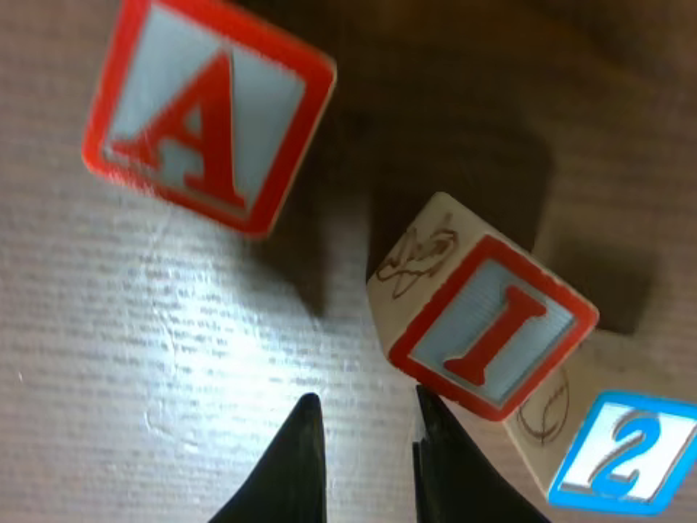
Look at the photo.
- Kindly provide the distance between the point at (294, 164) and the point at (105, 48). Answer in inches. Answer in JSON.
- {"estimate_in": 2.0}
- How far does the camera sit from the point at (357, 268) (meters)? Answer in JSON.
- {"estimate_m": 0.109}
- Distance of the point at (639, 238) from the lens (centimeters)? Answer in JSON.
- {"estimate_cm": 11.3}
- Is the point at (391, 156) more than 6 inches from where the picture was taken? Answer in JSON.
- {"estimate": false}
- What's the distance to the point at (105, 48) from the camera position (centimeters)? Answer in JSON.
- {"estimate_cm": 8.9}
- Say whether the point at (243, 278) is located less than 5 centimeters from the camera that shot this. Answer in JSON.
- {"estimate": false}
